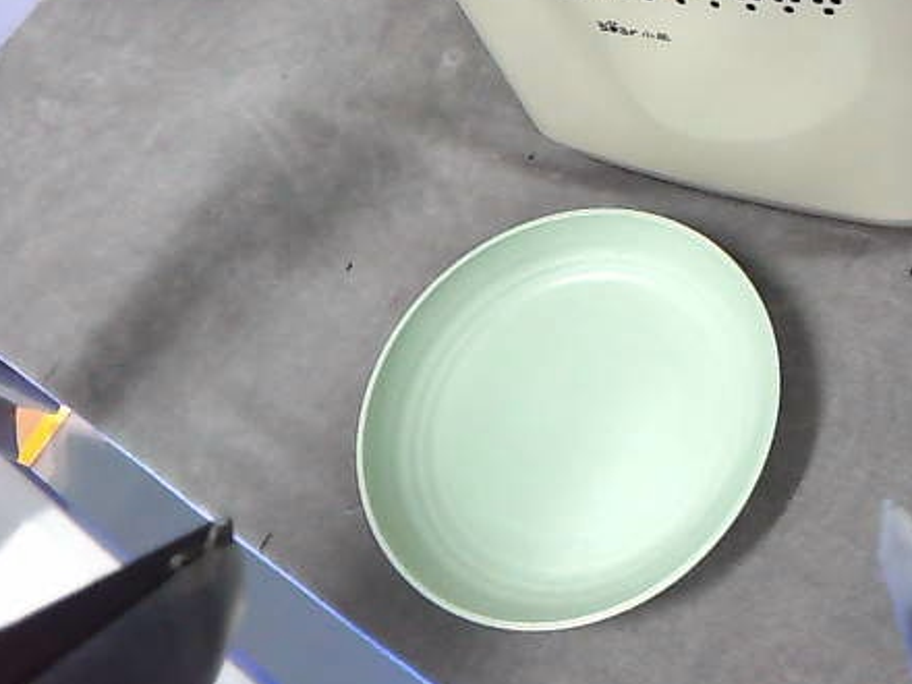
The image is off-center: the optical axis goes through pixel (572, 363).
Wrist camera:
Give me the position of the cream toaster, taking the gripper's closed fingertip point as the reference, in mm along the camera axes (x right, y down, z forward).
[88, -131, 176]
